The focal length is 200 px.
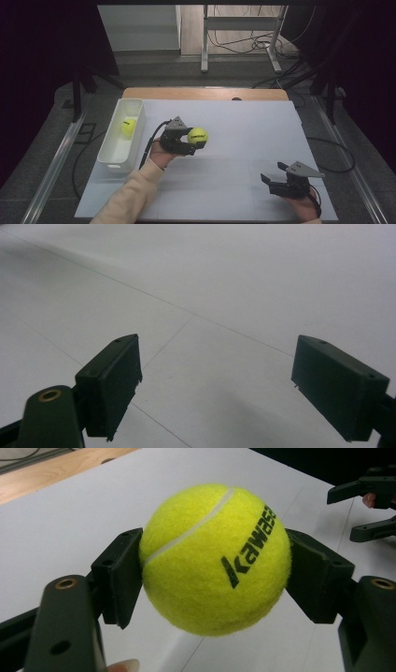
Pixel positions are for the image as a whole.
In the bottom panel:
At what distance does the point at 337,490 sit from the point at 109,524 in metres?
0.324

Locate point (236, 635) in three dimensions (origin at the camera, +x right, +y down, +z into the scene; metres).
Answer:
(0.038, 0.074, 0.201)

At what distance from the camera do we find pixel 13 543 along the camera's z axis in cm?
22.6

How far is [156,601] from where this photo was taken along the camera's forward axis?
8.9cm

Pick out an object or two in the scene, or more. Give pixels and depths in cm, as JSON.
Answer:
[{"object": "tennis ball", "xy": [215, 560], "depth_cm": 7.4}]

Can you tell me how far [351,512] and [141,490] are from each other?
0.378 meters

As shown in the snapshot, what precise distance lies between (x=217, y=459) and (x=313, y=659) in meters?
0.385

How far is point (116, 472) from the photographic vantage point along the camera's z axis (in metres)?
0.337

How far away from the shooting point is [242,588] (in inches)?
3.00

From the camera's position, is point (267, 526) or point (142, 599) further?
point (142, 599)

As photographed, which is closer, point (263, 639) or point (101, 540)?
point (263, 639)

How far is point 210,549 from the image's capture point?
74 mm

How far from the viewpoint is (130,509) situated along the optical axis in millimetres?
287

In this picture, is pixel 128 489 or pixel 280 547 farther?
pixel 128 489

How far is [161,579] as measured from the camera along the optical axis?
8.1cm

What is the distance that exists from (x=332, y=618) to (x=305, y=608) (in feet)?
0.033

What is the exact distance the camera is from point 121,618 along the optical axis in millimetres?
82

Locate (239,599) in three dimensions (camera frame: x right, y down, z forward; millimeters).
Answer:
(16, 15, 77)
